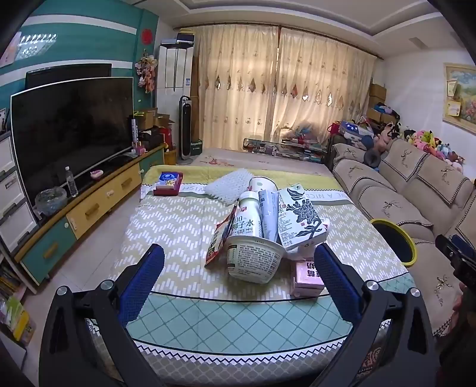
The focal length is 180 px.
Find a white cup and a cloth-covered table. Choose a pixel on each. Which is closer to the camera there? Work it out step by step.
White cup: at (262, 185), depth ≈ 45.0 cm
Cloth-covered table: at (184, 226), depth ≈ 38.4 cm
Compare the depths: 38.4 < 45.0
Answer: cloth-covered table
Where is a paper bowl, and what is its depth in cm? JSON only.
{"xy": [254, 262], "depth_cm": 25.2}
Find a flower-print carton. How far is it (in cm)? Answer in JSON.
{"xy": [300, 220], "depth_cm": 29.8}
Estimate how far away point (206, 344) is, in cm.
18.2
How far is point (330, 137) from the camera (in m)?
2.500
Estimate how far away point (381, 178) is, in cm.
156.2
